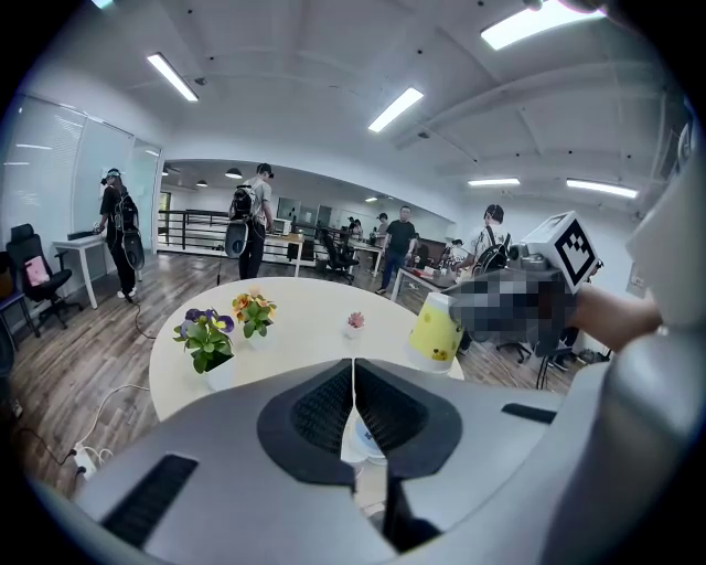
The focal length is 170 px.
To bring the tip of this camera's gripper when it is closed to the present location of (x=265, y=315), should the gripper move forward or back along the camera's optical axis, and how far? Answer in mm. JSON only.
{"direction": "forward", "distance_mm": 242}

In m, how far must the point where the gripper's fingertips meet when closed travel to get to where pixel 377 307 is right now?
0.719

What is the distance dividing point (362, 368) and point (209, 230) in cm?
469.7

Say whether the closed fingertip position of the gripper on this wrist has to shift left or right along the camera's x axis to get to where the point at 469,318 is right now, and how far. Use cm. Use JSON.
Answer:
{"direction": "right", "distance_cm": 11.1}

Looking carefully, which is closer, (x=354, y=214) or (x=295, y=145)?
(x=295, y=145)

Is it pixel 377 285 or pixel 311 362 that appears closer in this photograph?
pixel 311 362

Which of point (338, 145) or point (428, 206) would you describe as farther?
point (428, 206)

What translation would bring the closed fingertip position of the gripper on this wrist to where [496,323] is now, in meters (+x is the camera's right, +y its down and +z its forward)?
(0.134, -0.010, 0.018)

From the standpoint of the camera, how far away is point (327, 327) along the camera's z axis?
55.3cm

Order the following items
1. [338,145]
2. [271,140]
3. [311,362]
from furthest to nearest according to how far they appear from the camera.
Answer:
[338,145] → [271,140] → [311,362]

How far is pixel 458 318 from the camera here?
153mm

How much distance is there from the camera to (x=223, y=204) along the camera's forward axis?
12.412ft

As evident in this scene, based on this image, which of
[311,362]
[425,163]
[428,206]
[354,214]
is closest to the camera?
[311,362]

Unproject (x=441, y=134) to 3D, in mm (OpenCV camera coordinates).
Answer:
(1803, -2873, 2420)

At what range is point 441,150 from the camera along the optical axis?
2959 millimetres

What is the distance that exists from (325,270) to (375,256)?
5.112ft

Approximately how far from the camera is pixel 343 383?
9.2 centimetres

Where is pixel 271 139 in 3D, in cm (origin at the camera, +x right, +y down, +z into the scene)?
(-158.1, -280.7, 257.5)

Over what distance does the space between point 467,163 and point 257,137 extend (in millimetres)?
4674

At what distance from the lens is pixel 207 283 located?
1956 mm

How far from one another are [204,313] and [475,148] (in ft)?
14.707

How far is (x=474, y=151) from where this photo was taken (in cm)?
250.1

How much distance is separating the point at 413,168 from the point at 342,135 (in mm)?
1936

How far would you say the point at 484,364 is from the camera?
1.578 metres

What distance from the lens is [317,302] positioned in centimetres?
71.5

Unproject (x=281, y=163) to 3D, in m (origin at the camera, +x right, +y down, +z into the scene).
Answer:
(-1.405, -2.357, 2.863)

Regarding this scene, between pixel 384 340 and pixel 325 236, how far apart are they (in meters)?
2.782
